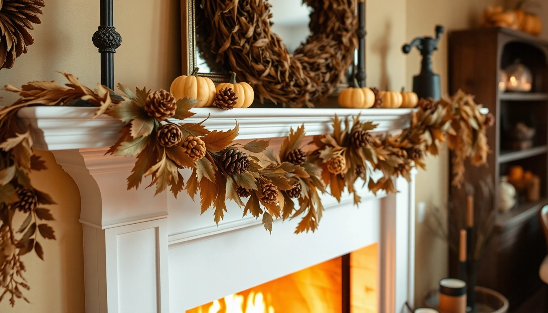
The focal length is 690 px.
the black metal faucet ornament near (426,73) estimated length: 0.27 m
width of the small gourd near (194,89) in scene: 0.11 m
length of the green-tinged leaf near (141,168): 0.10 m
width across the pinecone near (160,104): 0.07 m
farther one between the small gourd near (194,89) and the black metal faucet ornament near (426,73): the black metal faucet ornament
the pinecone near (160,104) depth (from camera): 1.46 m
